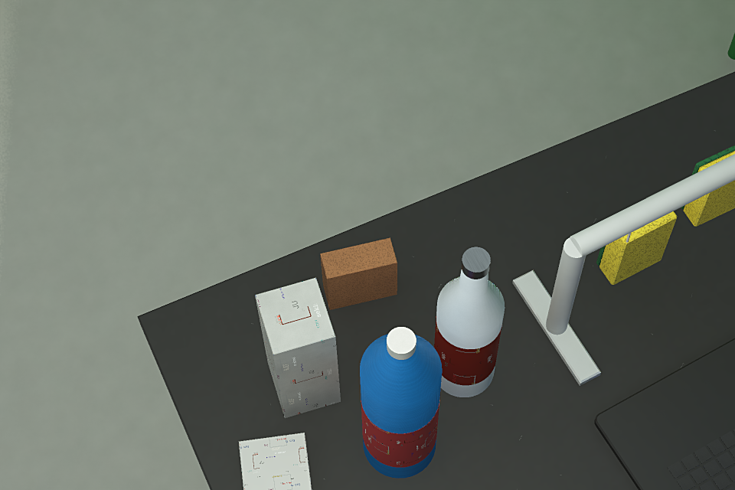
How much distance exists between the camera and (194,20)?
2.86m

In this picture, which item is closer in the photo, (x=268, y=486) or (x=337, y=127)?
(x=268, y=486)

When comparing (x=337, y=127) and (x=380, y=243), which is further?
(x=337, y=127)

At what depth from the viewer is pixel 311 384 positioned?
1719mm

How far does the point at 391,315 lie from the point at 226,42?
1.14 metres

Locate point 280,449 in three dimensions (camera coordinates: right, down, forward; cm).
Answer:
(-10.3, 24.2, 174.1)

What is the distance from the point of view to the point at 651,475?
1.74 metres

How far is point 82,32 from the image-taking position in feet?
9.36

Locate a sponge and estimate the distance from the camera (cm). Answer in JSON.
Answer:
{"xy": [636, 250], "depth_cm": 174.4}

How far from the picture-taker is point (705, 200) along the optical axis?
1.72m

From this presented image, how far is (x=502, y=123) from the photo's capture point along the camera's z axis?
9.008 feet

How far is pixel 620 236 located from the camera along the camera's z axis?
1.64m

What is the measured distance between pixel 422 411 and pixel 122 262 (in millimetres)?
1173

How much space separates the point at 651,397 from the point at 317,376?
16.23 inches

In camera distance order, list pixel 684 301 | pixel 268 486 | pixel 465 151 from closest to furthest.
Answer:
pixel 268 486 < pixel 684 301 < pixel 465 151

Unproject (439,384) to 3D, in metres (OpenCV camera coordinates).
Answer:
(0.076, 0.148, 1.556)

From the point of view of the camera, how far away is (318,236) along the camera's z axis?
264.1cm

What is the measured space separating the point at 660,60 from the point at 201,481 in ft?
3.87

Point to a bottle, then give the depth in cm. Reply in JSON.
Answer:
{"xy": [468, 327], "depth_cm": 162.3}
